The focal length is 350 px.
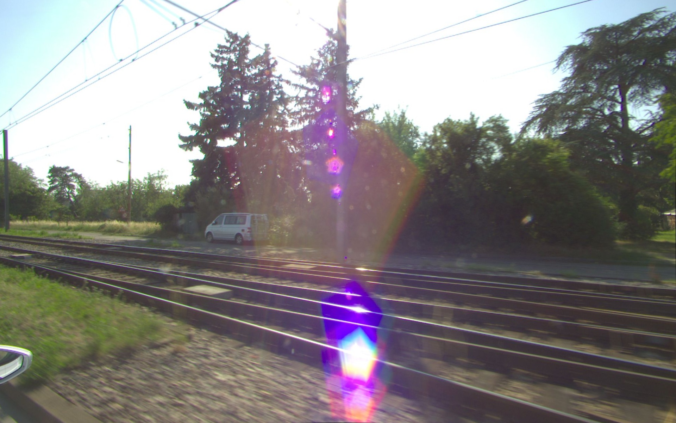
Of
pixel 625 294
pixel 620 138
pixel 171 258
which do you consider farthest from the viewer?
pixel 620 138

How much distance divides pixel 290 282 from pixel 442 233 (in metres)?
10.9

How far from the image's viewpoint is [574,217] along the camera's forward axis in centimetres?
1393

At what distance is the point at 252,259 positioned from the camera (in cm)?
1244

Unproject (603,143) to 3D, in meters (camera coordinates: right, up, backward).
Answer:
(17.04, 4.59, -22.22)

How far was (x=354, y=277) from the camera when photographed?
8725 mm

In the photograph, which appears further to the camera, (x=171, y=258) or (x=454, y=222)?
(x=454, y=222)

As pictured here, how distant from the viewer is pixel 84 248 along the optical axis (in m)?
17.8

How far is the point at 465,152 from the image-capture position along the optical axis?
15.8 metres

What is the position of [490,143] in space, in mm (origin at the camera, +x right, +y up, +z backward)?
(7057, 3300, -16032)

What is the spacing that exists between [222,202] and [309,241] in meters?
11.7

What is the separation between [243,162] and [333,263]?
20455 mm

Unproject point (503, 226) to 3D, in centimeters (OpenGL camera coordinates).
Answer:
(737, -35, -1543)

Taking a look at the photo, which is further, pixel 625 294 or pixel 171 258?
pixel 171 258

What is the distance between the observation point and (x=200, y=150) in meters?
36.5

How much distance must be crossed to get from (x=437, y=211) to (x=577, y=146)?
467 inches

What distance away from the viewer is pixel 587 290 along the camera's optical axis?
738 centimetres

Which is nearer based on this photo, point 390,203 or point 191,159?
point 390,203

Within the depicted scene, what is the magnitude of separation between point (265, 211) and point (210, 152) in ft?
52.8

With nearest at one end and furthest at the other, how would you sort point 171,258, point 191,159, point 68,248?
point 171,258 < point 68,248 < point 191,159

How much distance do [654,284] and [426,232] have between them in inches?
420

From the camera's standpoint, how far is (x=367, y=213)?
58.8ft

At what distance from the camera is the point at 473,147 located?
52.7 feet
